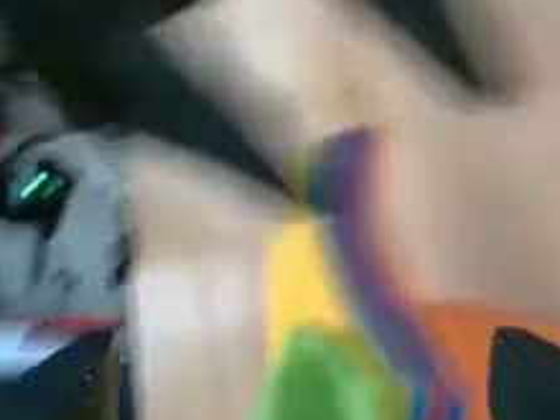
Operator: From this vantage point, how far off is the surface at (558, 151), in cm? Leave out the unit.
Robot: 25.2
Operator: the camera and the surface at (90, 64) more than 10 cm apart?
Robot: Yes
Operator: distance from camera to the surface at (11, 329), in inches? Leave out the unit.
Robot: 119.9
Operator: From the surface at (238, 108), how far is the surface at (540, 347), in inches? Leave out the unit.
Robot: 3.5
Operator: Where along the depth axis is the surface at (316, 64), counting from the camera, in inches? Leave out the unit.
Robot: 15.6
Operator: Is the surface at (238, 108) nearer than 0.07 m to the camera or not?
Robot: No
